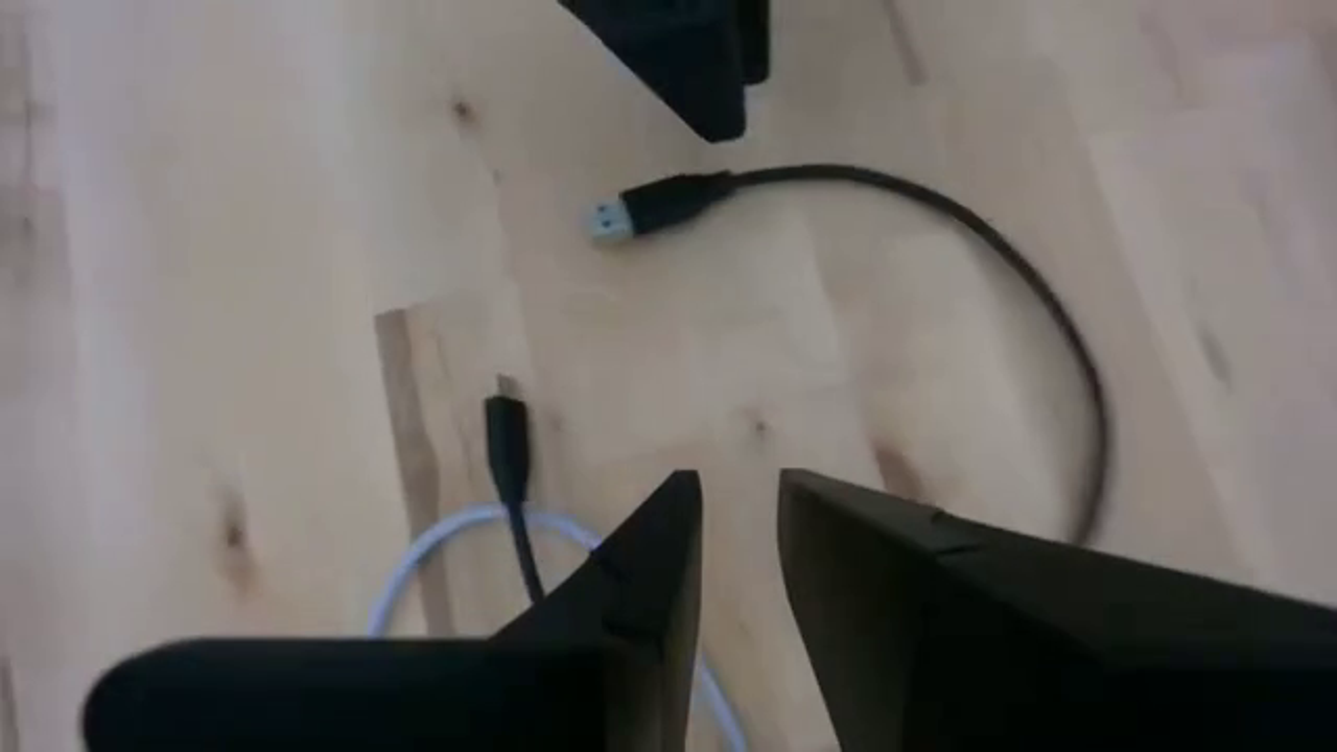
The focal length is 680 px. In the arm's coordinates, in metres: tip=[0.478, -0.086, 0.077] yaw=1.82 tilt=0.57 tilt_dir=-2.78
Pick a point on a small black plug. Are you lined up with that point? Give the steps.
Small black plug: at (508, 435)
Where the gripper would land: (730, 507)
Gap right in the image ≈ -0.061 m
Gap up in the image ≈ 0.020 m
Image right, in the arm's axes = (cos(yaw), sin(yaw)) = (cos(1.82), sin(1.82)) = (-0.247, 0.969)
Image up, in the arm's axes = (-sin(yaw), cos(yaw)) = (-0.969, -0.247)
Move = gap right × image right + gap up × image up = -0.061 × (-0.247, 0.969) + 0.020 × (-0.969, -0.247) = (-0.004, -0.064) m
Goal = tip + move = (0.478, -0.086) + (-0.004, -0.064) = (0.474, -0.150) m
Distance to move = √((-0.004)² + (-0.064)²) = 0.064 m
Lined up (within 0.02 m)? 0.064 ≥ 0.02, so no
